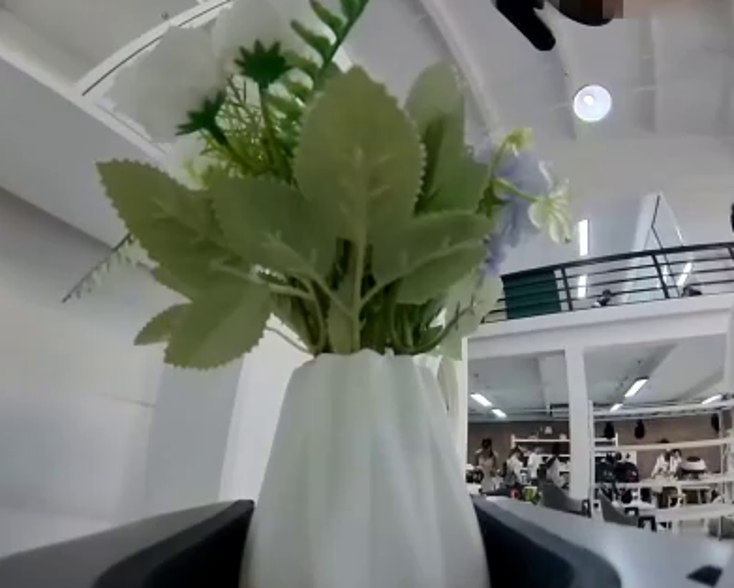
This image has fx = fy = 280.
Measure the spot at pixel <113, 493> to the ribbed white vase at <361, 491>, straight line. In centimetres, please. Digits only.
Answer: 53.6
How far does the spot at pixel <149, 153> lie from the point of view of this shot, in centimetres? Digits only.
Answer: 25.8
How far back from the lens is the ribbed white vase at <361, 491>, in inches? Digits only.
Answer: 2.0
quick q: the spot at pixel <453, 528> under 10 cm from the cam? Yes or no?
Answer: yes
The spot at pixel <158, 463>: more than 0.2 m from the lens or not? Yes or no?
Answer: yes
